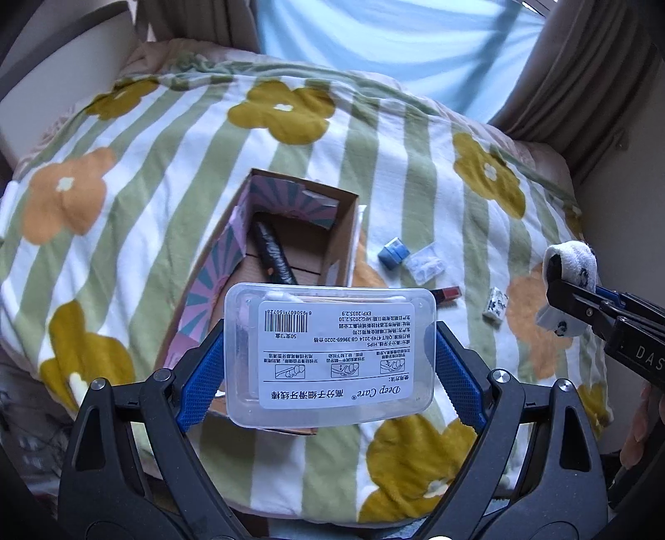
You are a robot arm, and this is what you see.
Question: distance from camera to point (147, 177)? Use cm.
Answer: 39.1 centimetres.

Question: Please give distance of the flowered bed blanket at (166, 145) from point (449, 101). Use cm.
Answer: Estimated: 107.6 centimetres.

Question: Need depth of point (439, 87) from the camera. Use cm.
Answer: It's 84.6 centimetres away.

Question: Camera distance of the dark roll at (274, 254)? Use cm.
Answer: I'd say 37.4 centimetres.

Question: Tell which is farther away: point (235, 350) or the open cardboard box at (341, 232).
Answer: Looks like the open cardboard box at (341, 232).

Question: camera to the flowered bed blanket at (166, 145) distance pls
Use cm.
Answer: It's 42.1 centimetres away.

